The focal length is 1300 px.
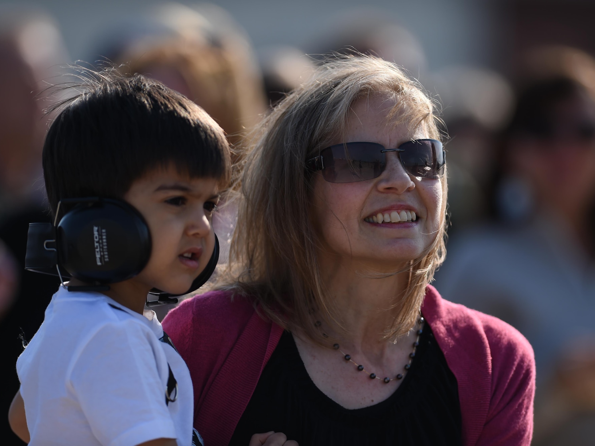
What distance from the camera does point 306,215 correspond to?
446 centimetres

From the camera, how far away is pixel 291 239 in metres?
4.52

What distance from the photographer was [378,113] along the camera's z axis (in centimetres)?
436

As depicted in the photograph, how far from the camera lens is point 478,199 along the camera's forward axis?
9.29 meters

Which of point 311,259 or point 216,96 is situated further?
point 216,96

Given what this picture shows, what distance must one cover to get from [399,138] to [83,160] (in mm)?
1360

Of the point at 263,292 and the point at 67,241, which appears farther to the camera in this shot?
the point at 263,292

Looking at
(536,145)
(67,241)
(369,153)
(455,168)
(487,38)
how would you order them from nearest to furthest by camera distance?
(67,241)
(369,153)
(536,145)
(455,168)
(487,38)

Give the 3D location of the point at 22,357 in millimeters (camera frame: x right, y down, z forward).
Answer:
(-706, 345, 3349)

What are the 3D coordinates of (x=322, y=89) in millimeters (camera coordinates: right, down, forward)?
(89, -474, 4613)

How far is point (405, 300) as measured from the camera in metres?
4.59

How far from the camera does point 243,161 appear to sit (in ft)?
17.1

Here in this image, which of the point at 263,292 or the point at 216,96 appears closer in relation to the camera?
the point at 263,292

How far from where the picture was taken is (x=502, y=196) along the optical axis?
8.28m

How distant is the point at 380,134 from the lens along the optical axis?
14.1 ft

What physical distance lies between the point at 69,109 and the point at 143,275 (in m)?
0.48

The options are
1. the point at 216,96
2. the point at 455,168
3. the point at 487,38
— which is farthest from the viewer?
the point at 487,38

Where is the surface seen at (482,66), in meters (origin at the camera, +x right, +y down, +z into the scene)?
(3.64, -3.08, 25.58)

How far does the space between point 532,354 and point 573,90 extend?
11.5 feet

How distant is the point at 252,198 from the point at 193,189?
1.43 meters

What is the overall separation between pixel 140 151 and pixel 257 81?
5.82 m

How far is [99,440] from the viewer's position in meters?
3.02

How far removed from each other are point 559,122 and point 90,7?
1378 centimetres
